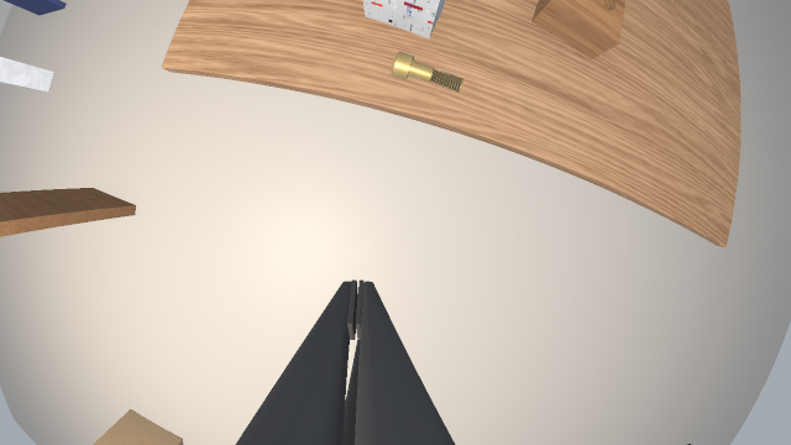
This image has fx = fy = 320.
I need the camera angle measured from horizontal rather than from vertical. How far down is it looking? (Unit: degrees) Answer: 84 deg
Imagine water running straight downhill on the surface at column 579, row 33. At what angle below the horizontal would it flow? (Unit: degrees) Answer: 90 deg
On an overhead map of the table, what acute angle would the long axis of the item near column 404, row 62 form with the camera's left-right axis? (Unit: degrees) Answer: 18 deg
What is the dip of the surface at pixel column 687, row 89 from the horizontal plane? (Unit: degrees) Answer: 0 deg
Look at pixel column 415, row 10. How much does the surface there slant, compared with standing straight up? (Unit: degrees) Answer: 0 deg
